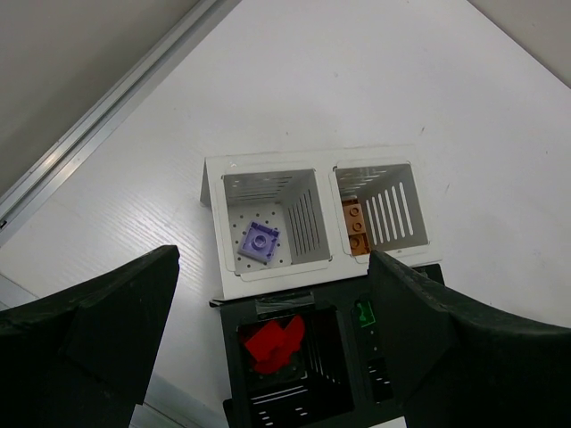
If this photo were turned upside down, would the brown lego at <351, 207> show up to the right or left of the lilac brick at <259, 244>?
left
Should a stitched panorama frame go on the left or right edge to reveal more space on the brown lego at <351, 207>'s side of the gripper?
right
